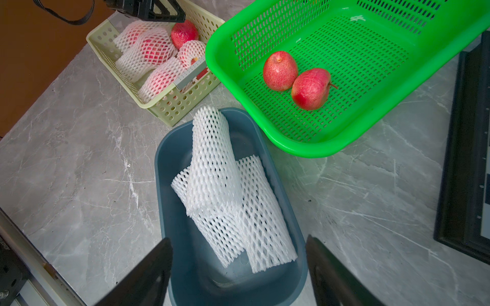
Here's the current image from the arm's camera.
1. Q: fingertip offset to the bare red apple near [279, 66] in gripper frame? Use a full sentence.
In the end effector's own frame, reaching the bare red apple near [279, 66] takes a move of 2.6 inches right, 3.0 inches up and 10.1 inches forward.
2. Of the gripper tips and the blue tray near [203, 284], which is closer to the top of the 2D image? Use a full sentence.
The gripper tips are closer to the top edge than the blue tray near [203, 284].
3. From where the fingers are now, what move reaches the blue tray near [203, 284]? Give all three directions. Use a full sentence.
Seen from the gripper's frame, the fingertips reach the blue tray by moving 2.1 inches left, 7.2 inches down and 3.0 inches forward.
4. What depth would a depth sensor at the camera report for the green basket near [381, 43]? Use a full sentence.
Measured from the camera, the green basket near [381, 43] is 13.2 inches away.
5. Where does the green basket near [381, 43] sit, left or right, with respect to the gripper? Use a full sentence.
Measured against the claw, the green basket near [381, 43] lies right.
